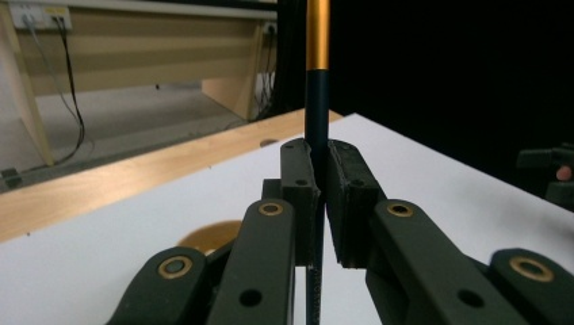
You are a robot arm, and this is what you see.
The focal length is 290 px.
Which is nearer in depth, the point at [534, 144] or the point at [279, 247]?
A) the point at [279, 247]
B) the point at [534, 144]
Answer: A
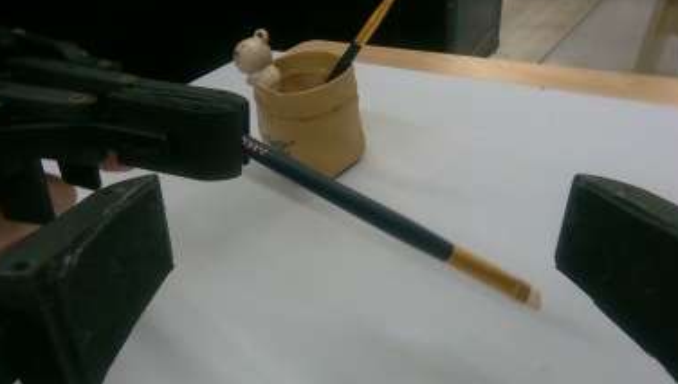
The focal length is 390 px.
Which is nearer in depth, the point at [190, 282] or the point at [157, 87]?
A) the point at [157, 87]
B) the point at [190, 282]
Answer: A
